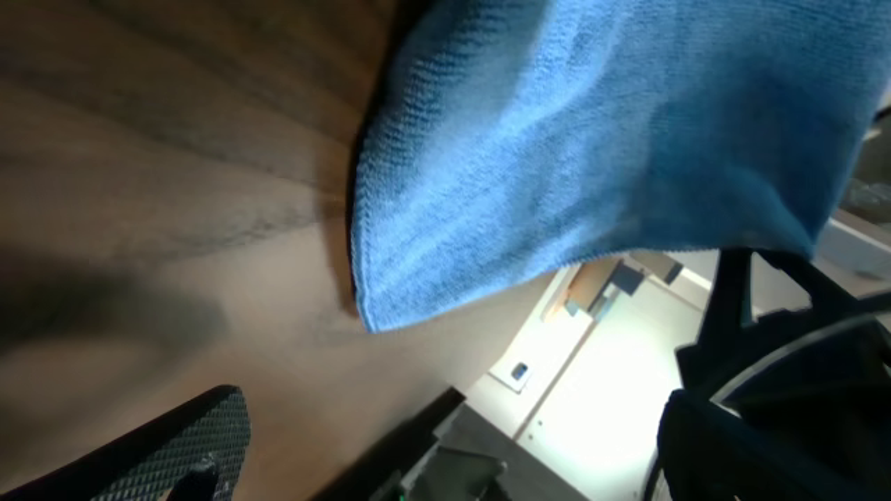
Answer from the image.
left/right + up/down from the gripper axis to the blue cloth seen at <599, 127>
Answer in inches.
Move 2.4 in to the right and 1.5 in up.
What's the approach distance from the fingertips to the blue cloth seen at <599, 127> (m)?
0.115 m in the pointing direction.
